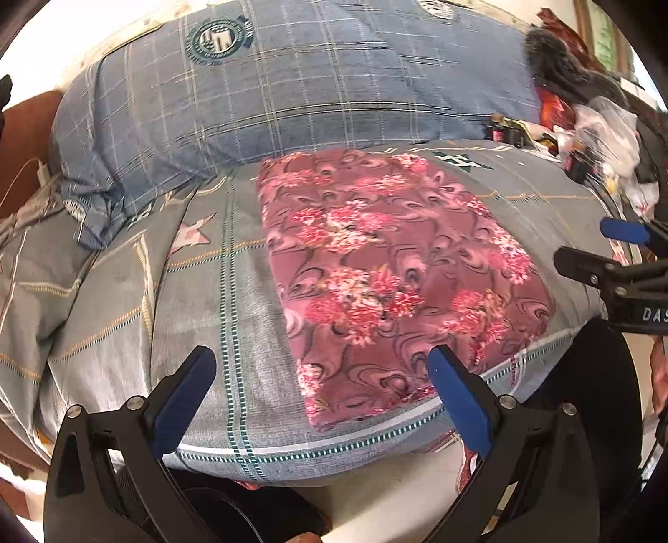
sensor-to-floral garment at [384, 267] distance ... 17.1cm
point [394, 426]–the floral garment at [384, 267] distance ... 11.1cm
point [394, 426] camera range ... 14.8cm
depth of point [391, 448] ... 14.8cm
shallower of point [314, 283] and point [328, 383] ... Point [328, 383]
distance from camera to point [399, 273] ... 16.8cm
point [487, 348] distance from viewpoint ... 14.2cm
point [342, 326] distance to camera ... 14.9cm
